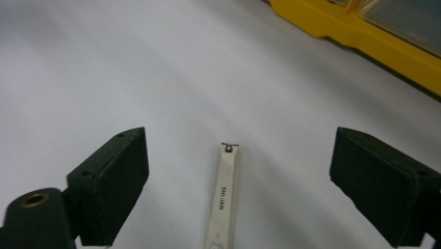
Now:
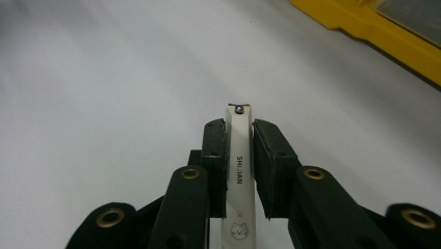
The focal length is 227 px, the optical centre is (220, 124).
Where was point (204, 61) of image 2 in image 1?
[184, 74]
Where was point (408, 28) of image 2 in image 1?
[398, 35]
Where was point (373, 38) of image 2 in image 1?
[363, 46]
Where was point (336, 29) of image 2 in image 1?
[323, 38]
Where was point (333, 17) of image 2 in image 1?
[319, 25]
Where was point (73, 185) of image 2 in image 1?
hidden
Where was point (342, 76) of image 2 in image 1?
[334, 86]
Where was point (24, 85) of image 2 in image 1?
out of view
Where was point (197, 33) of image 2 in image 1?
[176, 44]
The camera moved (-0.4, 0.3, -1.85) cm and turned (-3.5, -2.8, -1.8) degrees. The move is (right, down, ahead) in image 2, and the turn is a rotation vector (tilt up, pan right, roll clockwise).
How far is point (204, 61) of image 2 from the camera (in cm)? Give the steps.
Same point in image 1: (184, 74)
Lens distortion: small
Without the rotation = (184, 74) rotated by (3.5, 2.8, 1.8) degrees = (197, 59)
Shift in x = 197 − 204 = -7 px, too small to triangulate
Estimated depth ≈ 19.5 cm
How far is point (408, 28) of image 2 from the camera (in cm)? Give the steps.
Same point in image 1: (398, 35)
Lens distortion: small
Without the rotation = (398, 35) rotated by (3.5, 2.8, 1.8) degrees = (425, 21)
Shift in x = 425 − 408 = 17 px
Pixels from centre = 425 − 220 = 205 px
Depth = (focal length × move right − pixels from centre × move ahead) ÷ shift = (227 × (-0.4) − 205 × (-1.85)) ÷ 17 = (-90.8 − (-379.25)) ÷ 17 = 288.45 ÷ 17 = 17.0 cm
